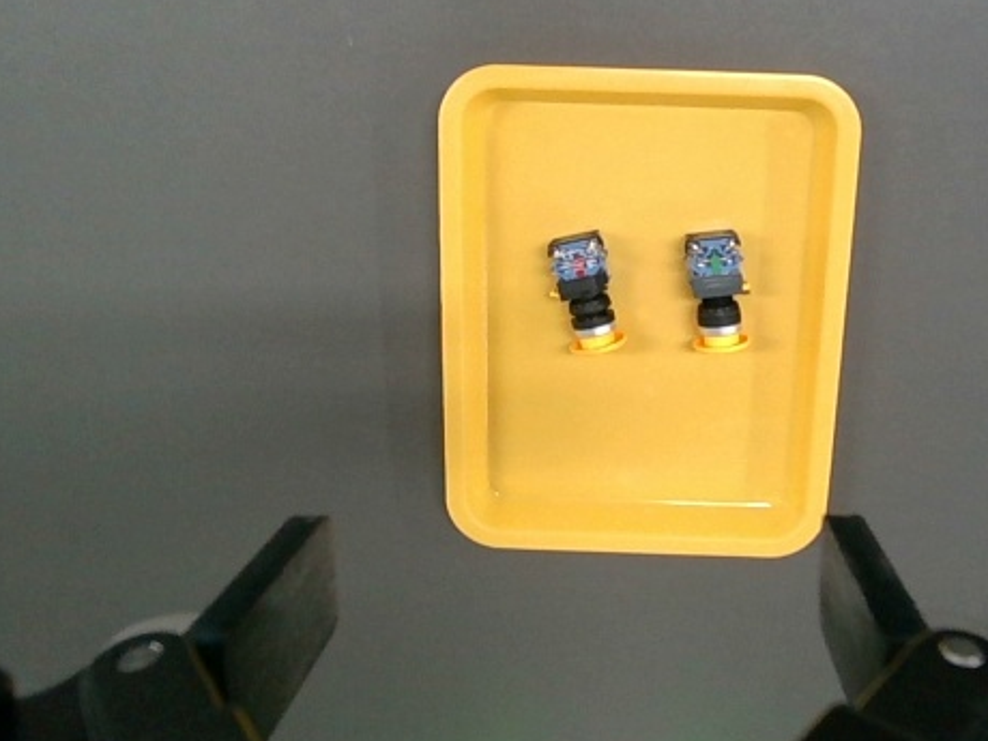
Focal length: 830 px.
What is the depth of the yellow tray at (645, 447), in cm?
57.4
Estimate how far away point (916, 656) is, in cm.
10.5
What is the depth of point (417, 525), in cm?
61.4
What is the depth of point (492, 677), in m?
0.641
